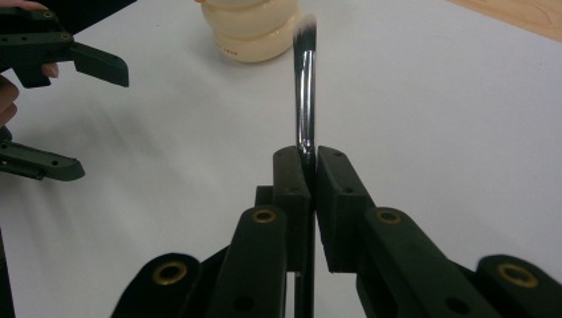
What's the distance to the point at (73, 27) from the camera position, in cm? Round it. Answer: About 43 centimetres.
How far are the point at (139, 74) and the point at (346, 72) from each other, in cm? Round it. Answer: About 24 centimetres.
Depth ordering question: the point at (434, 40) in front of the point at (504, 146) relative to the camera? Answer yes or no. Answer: No.
